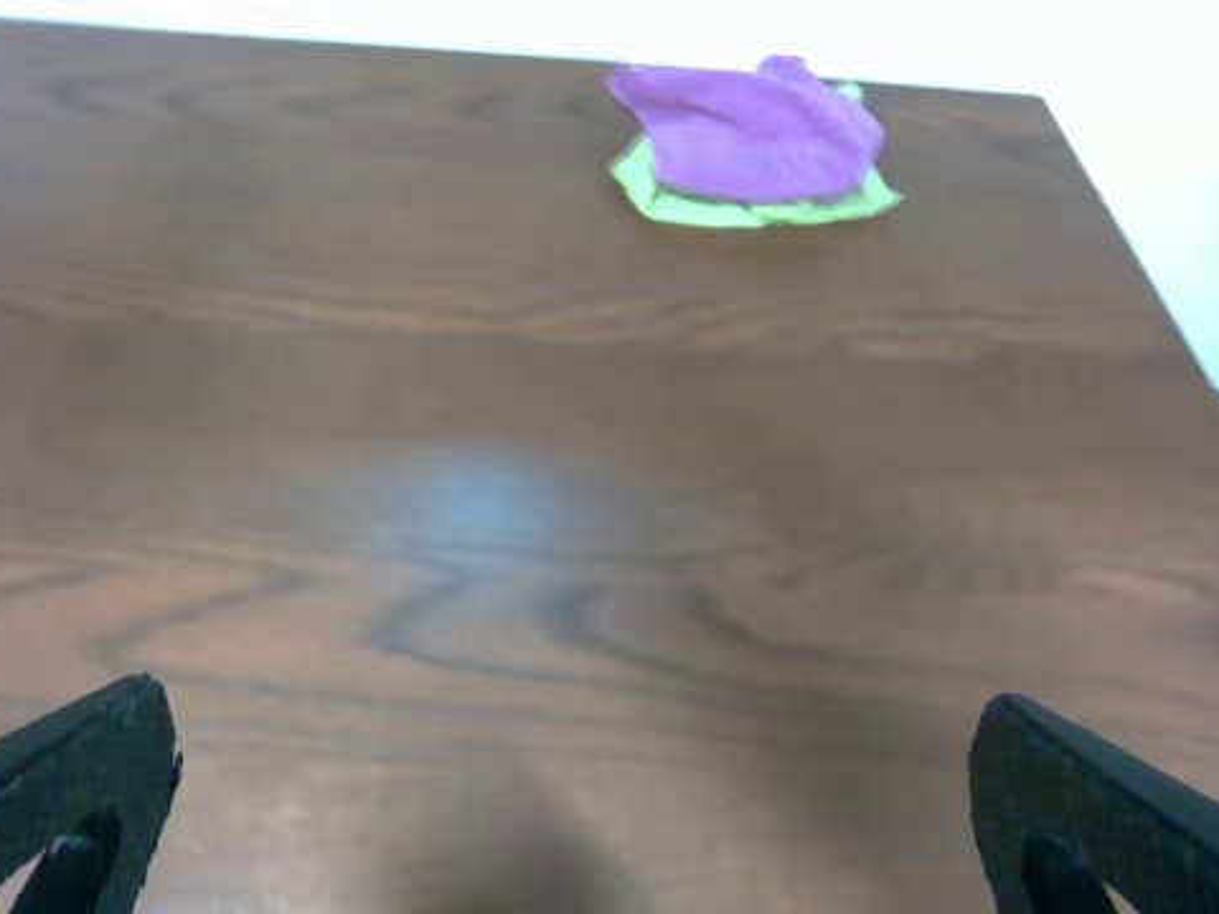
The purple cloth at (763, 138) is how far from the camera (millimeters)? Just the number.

637

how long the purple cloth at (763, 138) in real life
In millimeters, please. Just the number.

176

